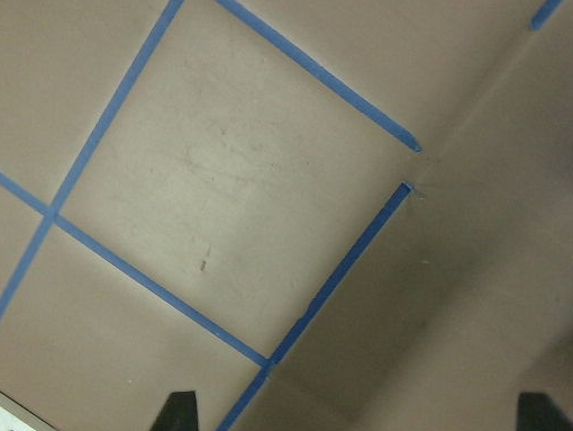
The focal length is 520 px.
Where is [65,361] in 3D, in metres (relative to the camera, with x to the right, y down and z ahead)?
(-0.213, 0.141, 0.503)

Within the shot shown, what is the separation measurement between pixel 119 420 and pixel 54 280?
150 millimetres

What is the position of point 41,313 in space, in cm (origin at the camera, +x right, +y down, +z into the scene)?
(-23.3, 9.3, 49.8)

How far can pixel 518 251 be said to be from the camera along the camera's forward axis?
429 mm

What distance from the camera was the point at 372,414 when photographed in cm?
47.0

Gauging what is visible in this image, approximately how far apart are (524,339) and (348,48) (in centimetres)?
28.7

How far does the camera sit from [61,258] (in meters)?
0.486

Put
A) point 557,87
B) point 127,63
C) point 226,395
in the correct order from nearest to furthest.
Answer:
point 557,87
point 127,63
point 226,395

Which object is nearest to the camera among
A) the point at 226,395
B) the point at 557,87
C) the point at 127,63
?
the point at 557,87

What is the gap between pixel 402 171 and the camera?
431 mm

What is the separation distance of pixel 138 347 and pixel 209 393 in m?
0.080

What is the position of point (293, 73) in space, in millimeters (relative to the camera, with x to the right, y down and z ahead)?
(6, -116, 431)

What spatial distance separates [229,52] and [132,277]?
0.218m

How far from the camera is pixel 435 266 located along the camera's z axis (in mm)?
440

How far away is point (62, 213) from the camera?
0.478 metres

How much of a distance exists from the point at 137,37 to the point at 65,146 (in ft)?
0.377

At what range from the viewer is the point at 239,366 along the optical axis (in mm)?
480

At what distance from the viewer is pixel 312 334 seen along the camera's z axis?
0.465 m

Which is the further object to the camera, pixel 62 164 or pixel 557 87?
pixel 62 164

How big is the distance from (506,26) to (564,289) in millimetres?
220

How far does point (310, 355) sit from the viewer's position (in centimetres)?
46.9

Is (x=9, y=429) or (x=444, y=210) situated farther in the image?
(x=9, y=429)
